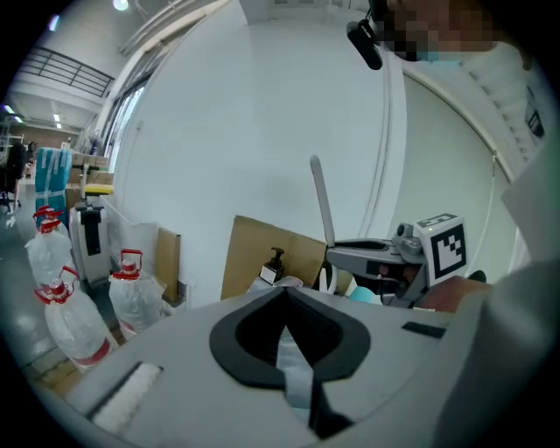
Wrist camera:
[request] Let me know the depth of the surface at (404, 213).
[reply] 22.8 in
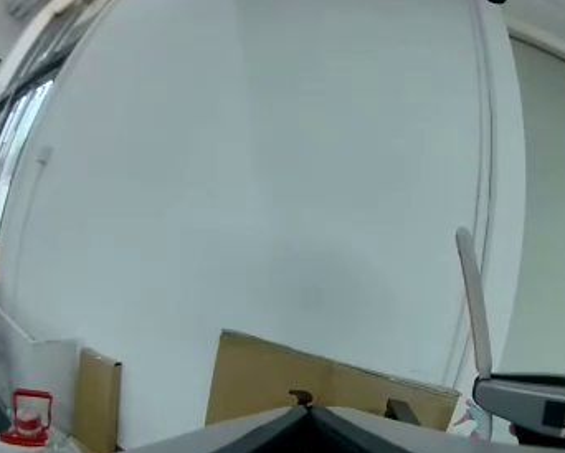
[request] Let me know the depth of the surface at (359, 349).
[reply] 20.1 in
